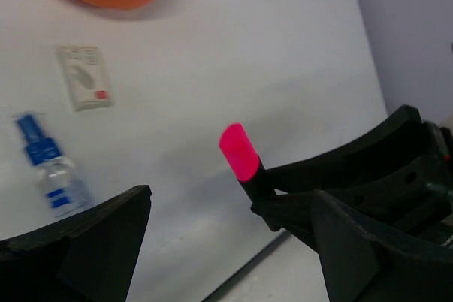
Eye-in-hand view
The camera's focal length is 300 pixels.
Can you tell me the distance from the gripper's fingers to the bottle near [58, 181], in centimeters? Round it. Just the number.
16
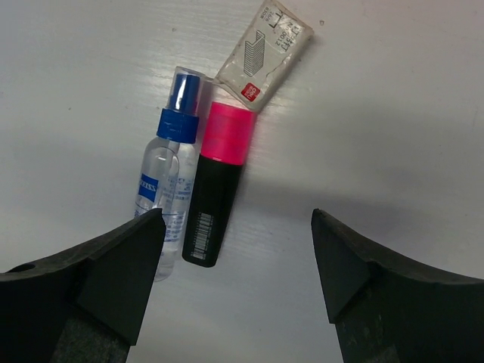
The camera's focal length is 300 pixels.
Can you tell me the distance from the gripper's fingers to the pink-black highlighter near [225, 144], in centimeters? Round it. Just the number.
5
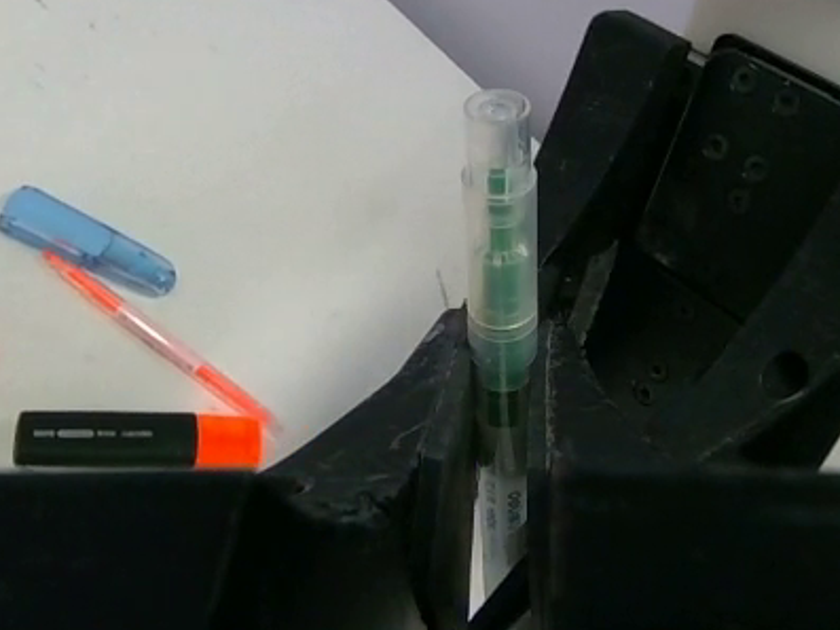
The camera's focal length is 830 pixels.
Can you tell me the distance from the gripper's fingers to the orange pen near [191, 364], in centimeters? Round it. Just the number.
32
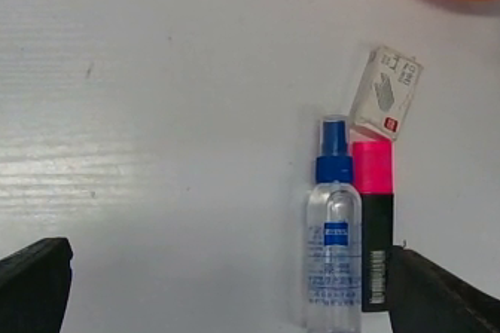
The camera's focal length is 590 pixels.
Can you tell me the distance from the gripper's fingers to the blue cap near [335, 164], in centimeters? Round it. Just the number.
20
